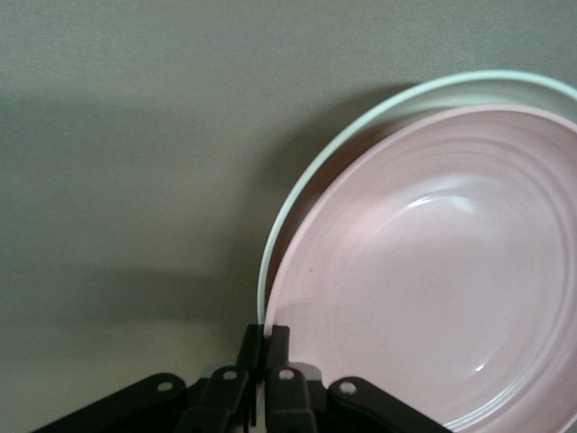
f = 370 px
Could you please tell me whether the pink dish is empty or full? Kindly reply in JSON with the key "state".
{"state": "empty"}
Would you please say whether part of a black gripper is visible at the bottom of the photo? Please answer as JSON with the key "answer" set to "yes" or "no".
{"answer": "yes"}
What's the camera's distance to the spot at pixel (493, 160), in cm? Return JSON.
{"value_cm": 16.0}
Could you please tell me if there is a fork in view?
No, there isn't.
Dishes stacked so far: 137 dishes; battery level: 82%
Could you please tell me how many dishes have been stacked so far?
137 dishes
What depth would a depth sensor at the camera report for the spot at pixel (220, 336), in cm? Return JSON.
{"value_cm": 20.9}
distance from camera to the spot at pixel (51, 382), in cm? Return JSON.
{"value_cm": 21.1}
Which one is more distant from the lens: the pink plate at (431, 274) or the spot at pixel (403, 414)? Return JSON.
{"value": "pink plate at (431, 274)"}
